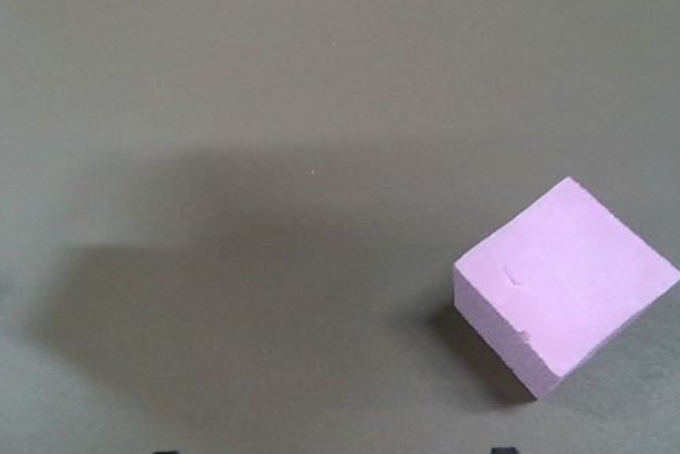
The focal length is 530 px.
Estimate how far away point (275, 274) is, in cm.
28.7
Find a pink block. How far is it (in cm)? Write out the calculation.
Position in the image: (551, 283)
Opposite edges: (510, 222), (610, 338)
Apparent span = sqrt((610 - 510)^2 + (338 - 222)^2) = 153 px
True span: about 5.9 cm
Distance from the camera = focal length * true span / apparent span = 530 * 5.9 / 153 = 20.4 cm
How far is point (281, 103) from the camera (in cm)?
33.1
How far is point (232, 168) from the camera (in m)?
0.318
